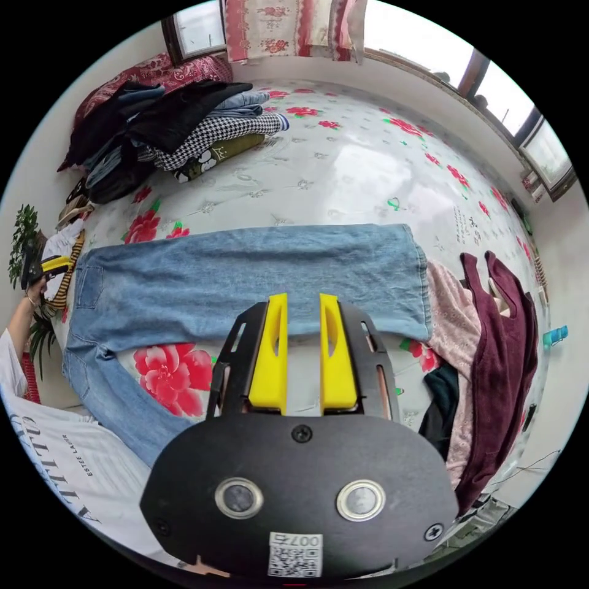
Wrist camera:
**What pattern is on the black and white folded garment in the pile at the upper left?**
It has a houndstooth check pattern.

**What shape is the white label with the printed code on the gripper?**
Roughly rectangular.

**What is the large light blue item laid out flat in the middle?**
It is a pair of denim jeans.

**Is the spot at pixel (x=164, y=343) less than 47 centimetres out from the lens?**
Yes

